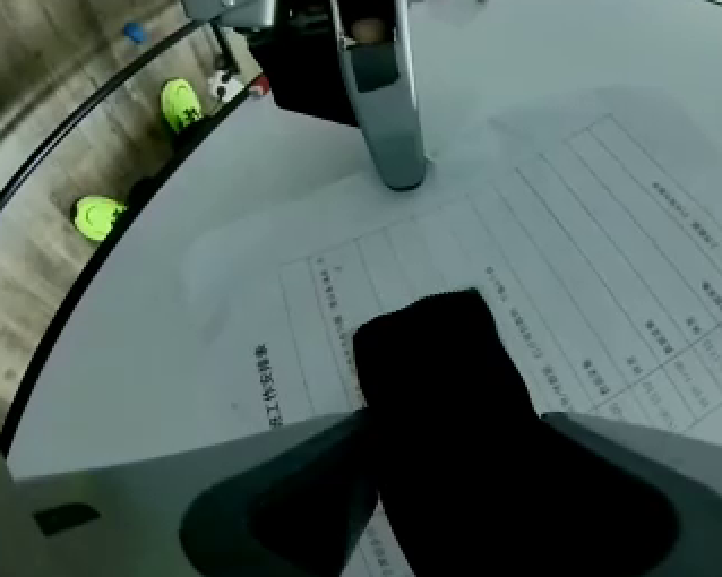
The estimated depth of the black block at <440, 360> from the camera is 13.3 cm.
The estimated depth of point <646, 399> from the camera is 11.2 cm.
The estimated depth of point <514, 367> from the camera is 13.6 cm.
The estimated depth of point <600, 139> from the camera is 18.6 cm.
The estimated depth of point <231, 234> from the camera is 23.3 cm.
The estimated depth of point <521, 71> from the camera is 25.1 cm.
